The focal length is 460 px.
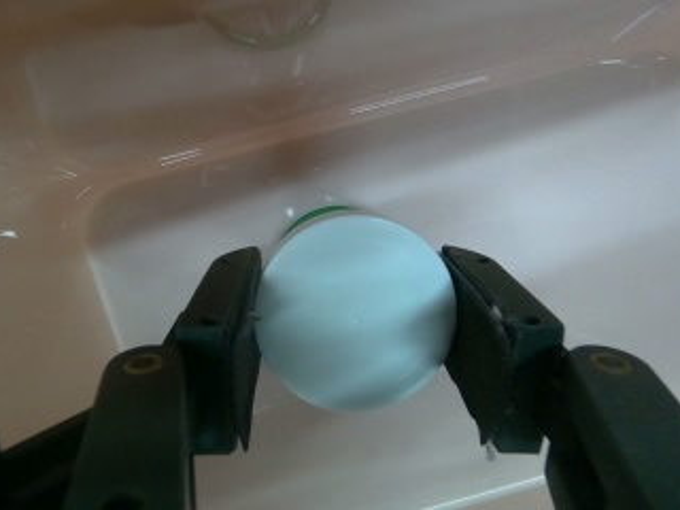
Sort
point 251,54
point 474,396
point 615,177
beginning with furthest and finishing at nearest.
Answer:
point 615,177, point 251,54, point 474,396

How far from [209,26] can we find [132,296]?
86mm

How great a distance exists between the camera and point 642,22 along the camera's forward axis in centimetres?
14.9

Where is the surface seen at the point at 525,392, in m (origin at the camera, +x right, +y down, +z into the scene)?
(0.029, 0.022, 0.075)

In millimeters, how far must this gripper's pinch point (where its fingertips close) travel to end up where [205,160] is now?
61

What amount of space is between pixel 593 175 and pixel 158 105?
0.141m

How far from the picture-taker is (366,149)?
14.5 cm

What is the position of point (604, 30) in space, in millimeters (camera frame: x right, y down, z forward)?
(81, -69, 148)

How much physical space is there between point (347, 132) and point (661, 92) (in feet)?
0.337

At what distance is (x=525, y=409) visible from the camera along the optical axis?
76 mm

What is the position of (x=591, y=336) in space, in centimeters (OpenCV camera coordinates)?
(8.9, 2.9, 17.0)

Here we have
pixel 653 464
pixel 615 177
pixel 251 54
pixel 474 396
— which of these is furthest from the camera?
pixel 615 177

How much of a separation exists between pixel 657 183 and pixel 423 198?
80 millimetres

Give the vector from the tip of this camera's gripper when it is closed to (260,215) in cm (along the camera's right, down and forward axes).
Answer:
(-2.7, -2.0, 3.1)

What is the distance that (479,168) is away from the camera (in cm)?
15.2

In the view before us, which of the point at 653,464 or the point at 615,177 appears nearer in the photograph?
the point at 653,464

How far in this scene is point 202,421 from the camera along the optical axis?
0.241 ft

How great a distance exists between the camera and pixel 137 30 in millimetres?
129

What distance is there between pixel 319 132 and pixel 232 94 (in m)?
0.029

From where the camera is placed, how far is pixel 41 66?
0.415 ft

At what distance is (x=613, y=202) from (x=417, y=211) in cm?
6.7

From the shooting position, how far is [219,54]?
133 millimetres

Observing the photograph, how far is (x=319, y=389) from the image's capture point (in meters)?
0.088

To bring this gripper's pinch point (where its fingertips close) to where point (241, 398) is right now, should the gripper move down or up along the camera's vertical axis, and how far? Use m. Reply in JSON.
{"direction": "down", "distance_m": 0.017}

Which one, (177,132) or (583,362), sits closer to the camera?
(583,362)

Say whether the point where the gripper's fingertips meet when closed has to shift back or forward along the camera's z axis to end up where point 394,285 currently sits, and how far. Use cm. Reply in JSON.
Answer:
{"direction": "back", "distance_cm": 2.7}

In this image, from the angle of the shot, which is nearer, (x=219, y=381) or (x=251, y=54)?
(x=219, y=381)
